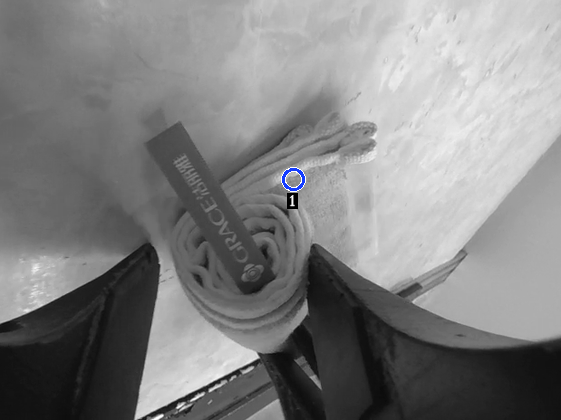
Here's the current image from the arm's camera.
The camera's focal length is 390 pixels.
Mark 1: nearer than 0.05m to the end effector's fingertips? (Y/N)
Y
